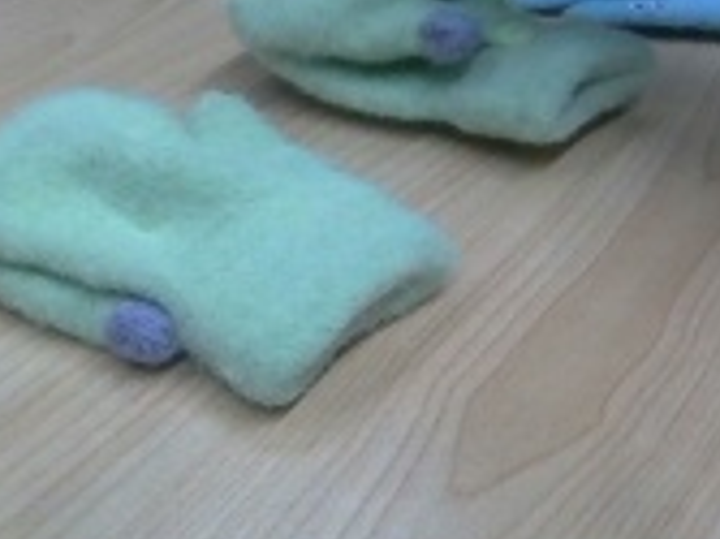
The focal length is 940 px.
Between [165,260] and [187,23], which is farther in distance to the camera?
[187,23]

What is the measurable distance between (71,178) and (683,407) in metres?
0.138

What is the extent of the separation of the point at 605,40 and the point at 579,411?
0.410 ft

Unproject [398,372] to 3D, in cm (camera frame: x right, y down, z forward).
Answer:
(0.7, 2.1, 19.3)

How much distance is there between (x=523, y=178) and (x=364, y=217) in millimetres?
65

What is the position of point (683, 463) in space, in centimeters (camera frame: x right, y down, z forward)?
(5.7, 3.4, 17.6)

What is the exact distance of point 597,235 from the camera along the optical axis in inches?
9.15

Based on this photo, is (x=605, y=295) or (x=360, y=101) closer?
(x=605, y=295)

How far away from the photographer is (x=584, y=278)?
219 millimetres

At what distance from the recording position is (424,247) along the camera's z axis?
0.658ft

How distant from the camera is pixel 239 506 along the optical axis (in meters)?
0.165

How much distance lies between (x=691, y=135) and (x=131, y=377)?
172 millimetres

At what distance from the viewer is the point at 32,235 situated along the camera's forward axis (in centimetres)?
19.8

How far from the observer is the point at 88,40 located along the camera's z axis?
332 millimetres

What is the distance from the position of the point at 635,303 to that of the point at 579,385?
0.031 meters

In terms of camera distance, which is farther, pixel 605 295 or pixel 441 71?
pixel 441 71

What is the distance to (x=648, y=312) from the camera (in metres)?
0.209

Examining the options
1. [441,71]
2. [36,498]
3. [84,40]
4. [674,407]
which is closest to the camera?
[36,498]

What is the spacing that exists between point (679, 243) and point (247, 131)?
0.107 m

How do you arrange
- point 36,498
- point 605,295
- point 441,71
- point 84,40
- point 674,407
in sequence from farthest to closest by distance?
point 84,40 > point 441,71 > point 605,295 > point 674,407 > point 36,498

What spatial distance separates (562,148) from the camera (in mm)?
265

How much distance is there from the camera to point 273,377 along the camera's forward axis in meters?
0.177

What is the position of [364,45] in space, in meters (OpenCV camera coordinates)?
(0.001, -0.063, 0.263)
